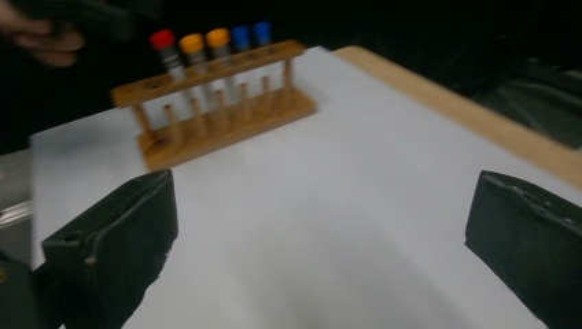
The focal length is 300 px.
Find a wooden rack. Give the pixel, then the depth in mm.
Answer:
(221, 115), 373 mm

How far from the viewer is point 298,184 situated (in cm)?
33.7

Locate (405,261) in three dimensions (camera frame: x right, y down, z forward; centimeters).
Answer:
(10.3, 8.7, 26.6)

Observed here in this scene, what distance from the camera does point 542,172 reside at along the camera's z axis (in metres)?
0.337

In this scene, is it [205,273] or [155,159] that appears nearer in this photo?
[205,273]

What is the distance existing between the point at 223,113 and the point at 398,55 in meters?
1.433

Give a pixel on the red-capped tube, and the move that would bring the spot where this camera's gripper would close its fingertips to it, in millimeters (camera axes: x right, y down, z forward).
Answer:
[165,41], offset (-146, -140, 212)

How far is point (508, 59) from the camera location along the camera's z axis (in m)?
1.398

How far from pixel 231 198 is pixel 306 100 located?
0.622 ft

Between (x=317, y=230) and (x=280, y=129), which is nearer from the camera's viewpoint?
(x=317, y=230)

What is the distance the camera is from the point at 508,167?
34.4 centimetres

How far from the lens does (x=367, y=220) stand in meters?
0.299

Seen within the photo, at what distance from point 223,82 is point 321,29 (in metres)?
1.015

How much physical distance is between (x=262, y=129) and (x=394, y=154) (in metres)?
0.173

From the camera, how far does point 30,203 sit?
45.10 inches

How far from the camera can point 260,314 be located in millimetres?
237

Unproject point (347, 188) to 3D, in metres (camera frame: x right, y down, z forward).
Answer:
(0.063, 0.027, 0.330)

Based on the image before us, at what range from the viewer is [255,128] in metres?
0.396

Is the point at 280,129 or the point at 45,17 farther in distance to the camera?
the point at 280,129
